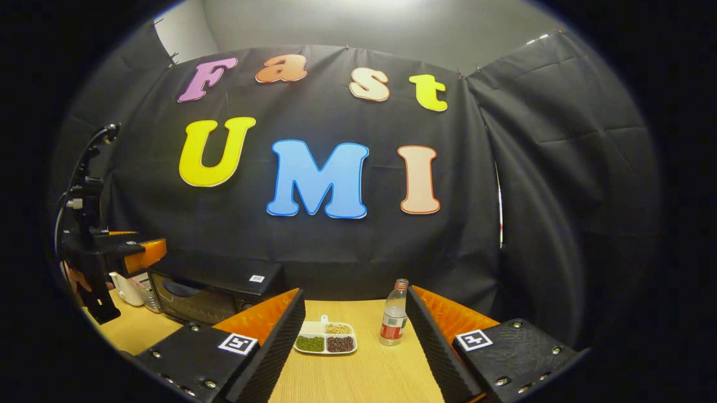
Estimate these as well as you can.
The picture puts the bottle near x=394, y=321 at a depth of 37.3 cm.
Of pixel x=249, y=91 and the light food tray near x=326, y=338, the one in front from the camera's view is the light food tray near x=326, y=338.
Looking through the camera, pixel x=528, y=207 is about 58.0 cm away.
